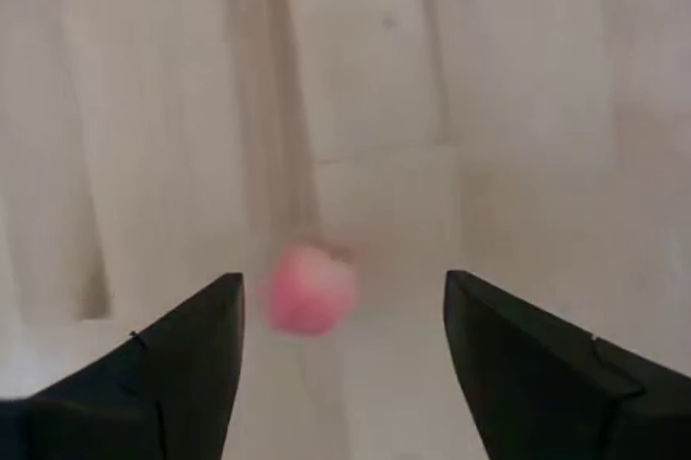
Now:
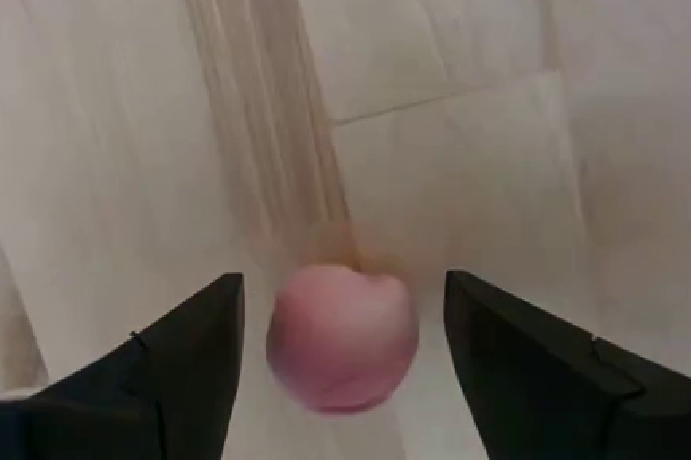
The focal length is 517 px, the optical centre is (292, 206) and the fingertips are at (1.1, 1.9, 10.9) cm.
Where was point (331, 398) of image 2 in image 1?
[300, 327]
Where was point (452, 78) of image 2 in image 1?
[390, 142]
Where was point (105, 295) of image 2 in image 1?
[161, 260]
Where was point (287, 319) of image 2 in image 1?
[278, 278]
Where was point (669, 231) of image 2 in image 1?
[514, 242]
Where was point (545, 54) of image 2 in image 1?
[444, 134]
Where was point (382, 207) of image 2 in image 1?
[342, 216]
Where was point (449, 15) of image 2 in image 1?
[389, 105]
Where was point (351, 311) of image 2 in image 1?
[319, 275]
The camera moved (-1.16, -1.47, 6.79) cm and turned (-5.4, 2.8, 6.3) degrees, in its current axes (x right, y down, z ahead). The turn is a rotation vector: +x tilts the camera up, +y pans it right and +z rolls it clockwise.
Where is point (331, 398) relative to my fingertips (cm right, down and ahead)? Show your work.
In image 1: (300, 327)
Lens distortion: small
Without the rotation = (300, 327) rotated by (5.4, -2.8, -6.3) degrees = (285, 276)
Shift in y = 276 - 398 = -122 px
Pixels from centre = 276 - 206 = 70 px
Depth = (focal length * move down - pixels from centre * move ahead) / shift = (517 * (-1.47) - 70 * 6.79) / (-122) = (-759.99 - 475.3) / (-122) = -1235.29 / (-122) = 10.1 cm
Right of the camera = (x - centre x) * depth / focal length = (331 - 292) * 10.1 / 517 = 0.8 cm
Down from the camera = (y - centre y) * depth / focal length = (398 - 206) * 10.1 / 517 = 3.8 cm
From the fingertips = (right, down, depth) - fingertips = (0.8, 3.8, 10.1) - (1.1, 1.9, 10.9) = (-0.3, 1.9, -0.8) cm
Between the fingers? maybe
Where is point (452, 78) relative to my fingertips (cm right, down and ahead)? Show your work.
In image 1: (390, 142)
Lens distortion: small
Without the rotation = (390, 142) rotated by (5.4, -2.8, -6.3) degrees = (355, 83)
Shift in x = 355 - 452 = -97 px
Pixels from centre = 355 - 292 = 63 px
Depth = (focal length * move right - pixels from centre * move ahead) / shift = (517 * (-1.16) - 63 * 6.79) / (-97) = (-599.72 - 427.77) / (-97) = -1027.49 / (-97) = 10.6 cm
Right of the camera = (x - centre x) * depth / focal length = (452 - 292) * 10.6 / 517 = 3.3 cm
Down from the camera = (y - centre y) * depth / focal length = (78 - 206) * 10.6 / 517 = -2.6 cm
From the fingertips = (right, down, depth) - fingertips = (3.3, -2.6, 10.6) - (1.1, 1.9, 10.9) = (2.2, -4.5, -0.3) cm
Between the fingers? no
